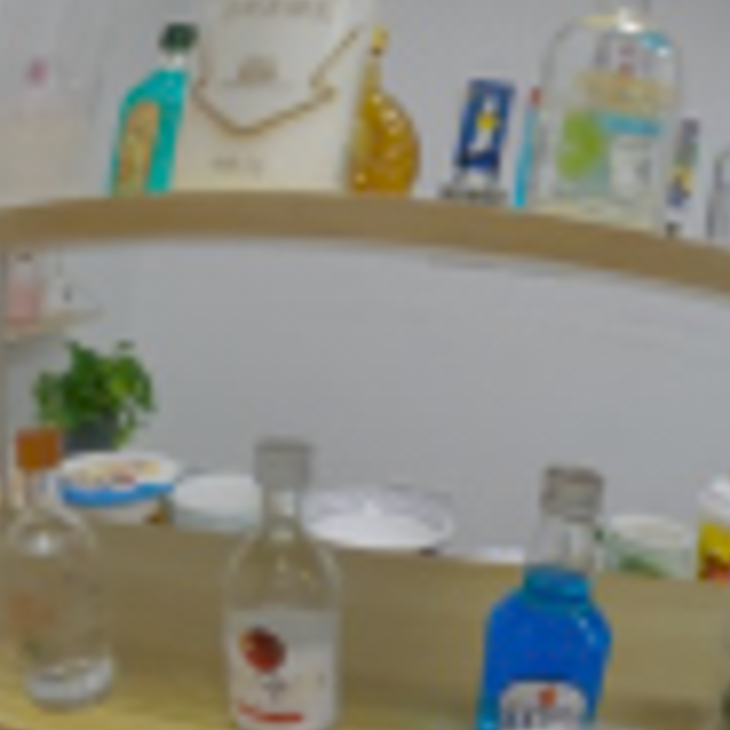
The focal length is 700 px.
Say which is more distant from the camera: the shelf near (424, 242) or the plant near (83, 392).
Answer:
plant
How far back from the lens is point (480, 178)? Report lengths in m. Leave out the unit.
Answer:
1.927
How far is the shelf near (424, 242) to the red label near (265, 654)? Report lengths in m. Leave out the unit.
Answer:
0.128
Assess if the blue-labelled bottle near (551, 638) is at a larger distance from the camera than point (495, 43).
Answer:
No
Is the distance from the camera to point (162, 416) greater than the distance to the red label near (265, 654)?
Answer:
Yes
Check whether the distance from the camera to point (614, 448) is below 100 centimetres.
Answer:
No
